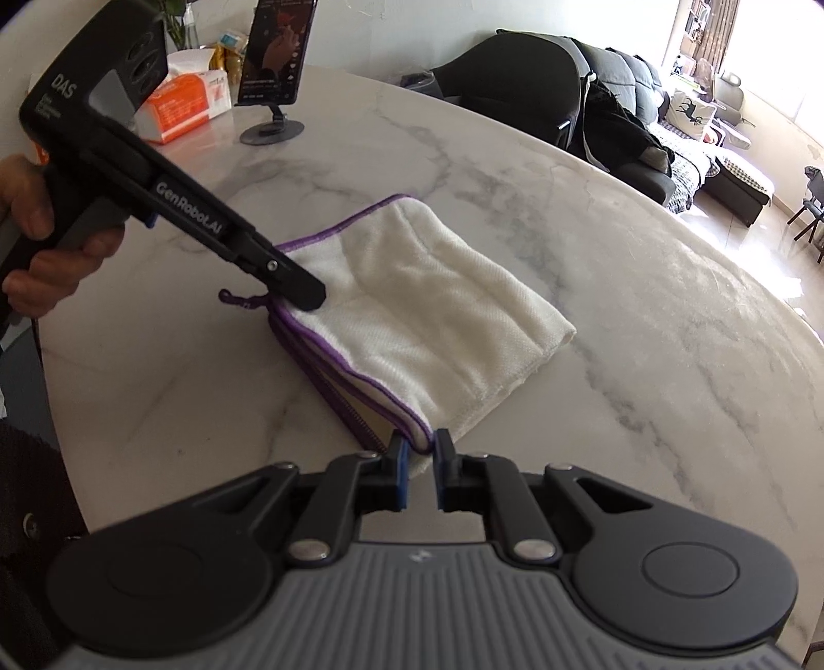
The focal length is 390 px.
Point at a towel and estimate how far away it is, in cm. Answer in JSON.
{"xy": [422, 336], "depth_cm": 18.5}
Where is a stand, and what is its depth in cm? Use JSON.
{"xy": [278, 129], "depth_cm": 40.3}
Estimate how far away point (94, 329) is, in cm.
20.7
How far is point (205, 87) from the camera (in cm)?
39.4
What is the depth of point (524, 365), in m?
0.18
